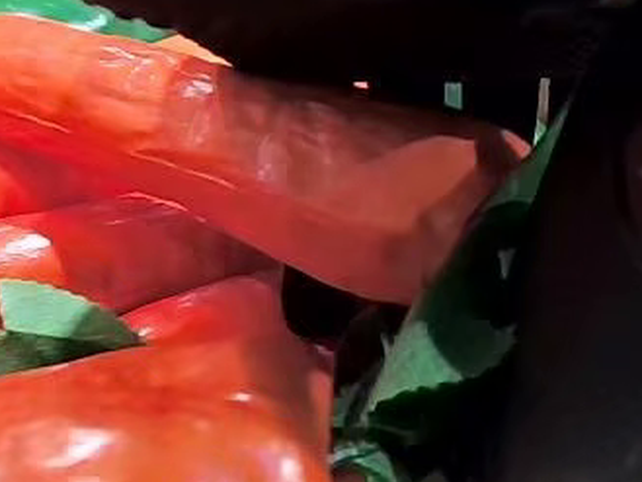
Query: What's farther from the viewpoint: the point at (x=201, y=106) or the point at (x=594, y=317)?
Result: the point at (x=201, y=106)
Query: Can you tell how far the point at (x=18, y=418) is from the camera?
Result: 84 mm
Query: From where this photo was taken, how far away is the point at (x=502, y=125)?
Result: 77 mm
Query: Range to the point at (x=615, y=461)?
Result: 64 mm
Query: What is the depth value of the point at (x=561, y=461)?
Result: 67 mm
Query: Taking depth into account, what's the distance between the point at (x=129, y=61) and the point at (x=502, y=125)?
Result: 56 mm
Query: Check whether the distance from the camera to the point at (x=129, y=61) exceeds 200 mm. (Y/N)
Result: N
